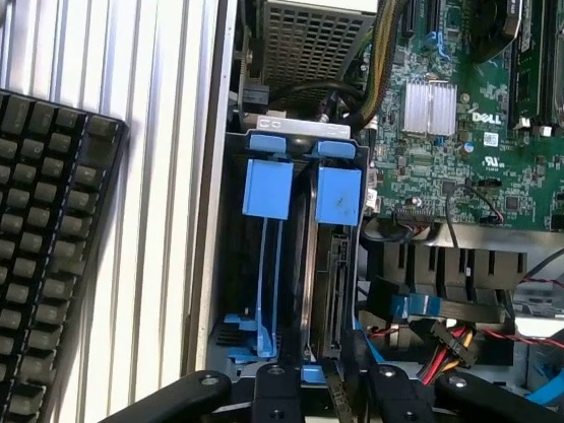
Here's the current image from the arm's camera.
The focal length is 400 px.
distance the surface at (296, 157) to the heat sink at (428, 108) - 17.9 cm
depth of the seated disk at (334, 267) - 19.4 cm
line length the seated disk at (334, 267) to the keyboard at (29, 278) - 23.9 cm
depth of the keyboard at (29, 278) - 30.0 cm
